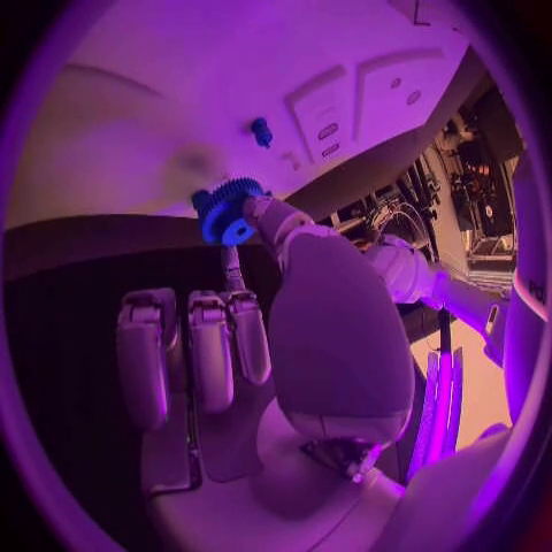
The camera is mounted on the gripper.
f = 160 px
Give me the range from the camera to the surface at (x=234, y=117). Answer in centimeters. Close to 9 cm.
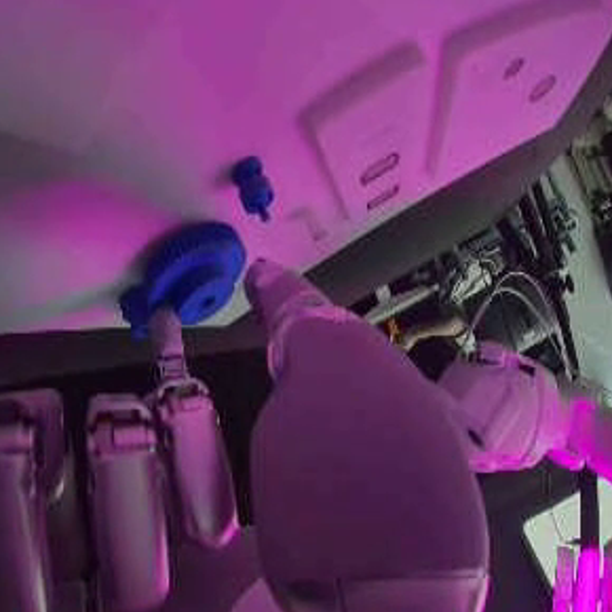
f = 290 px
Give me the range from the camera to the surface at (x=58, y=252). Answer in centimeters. Close to 8 cm.
